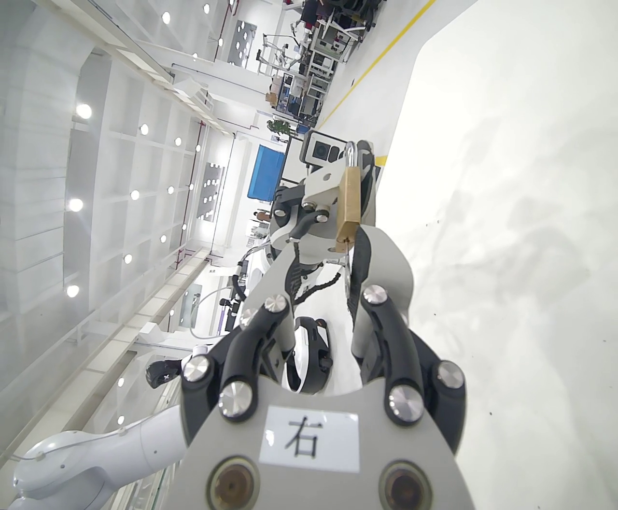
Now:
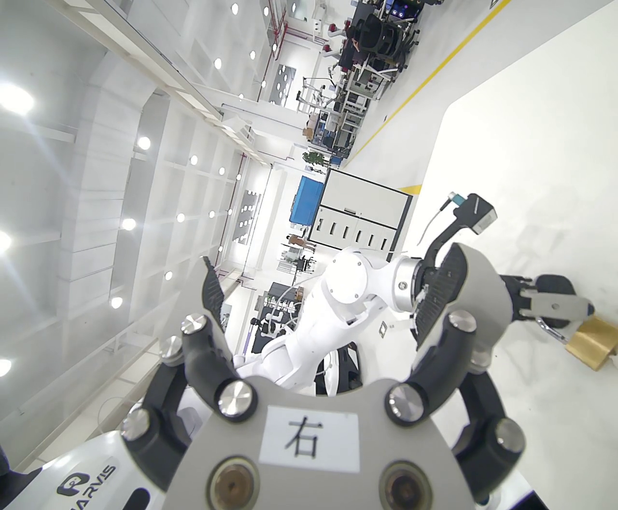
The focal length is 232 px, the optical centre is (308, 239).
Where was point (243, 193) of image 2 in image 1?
[205, 166]
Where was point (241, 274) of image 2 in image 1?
[209, 253]
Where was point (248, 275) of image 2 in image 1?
[217, 253]
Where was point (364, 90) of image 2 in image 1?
[330, 50]
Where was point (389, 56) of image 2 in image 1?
[356, 11]
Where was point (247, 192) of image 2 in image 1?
[210, 165]
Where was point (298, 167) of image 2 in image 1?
[263, 137]
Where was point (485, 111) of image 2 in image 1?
[476, 42]
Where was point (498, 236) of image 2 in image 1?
[501, 228]
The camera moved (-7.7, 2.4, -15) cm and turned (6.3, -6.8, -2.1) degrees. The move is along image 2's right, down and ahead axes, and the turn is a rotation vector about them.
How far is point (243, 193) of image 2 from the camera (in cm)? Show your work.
Match in image 1: (205, 166)
Lens distortion: small
Without the rotation = (205, 166) rotated by (-6.3, 6.8, 2.1) degrees = (241, 193)
Disparity in x = 241 - 243 = -2 px, too small to triangulate
Depth by eye: about 633.6 cm
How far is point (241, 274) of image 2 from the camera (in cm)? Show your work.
Match in image 1: (209, 253)
Lens distortion: small
Without the rotation = (209, 253) rotated by (-6.3, 6.8, 2.1) degrees = (238, 275)
Disparity in x = 238 - 241 = -3 px, too small to triangulate
Depth by eye: about 648.7 cm
